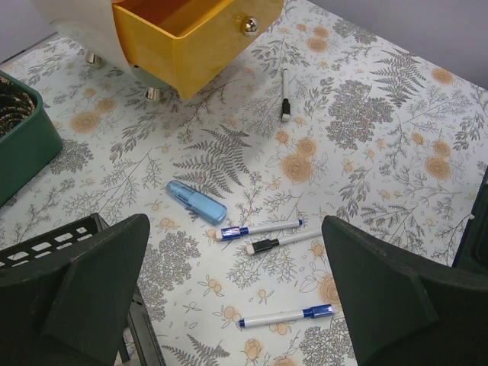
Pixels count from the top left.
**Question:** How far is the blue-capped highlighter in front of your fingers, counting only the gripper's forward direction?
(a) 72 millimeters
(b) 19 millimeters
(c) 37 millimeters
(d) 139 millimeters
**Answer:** d

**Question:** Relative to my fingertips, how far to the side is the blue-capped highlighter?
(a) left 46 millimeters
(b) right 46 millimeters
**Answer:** a

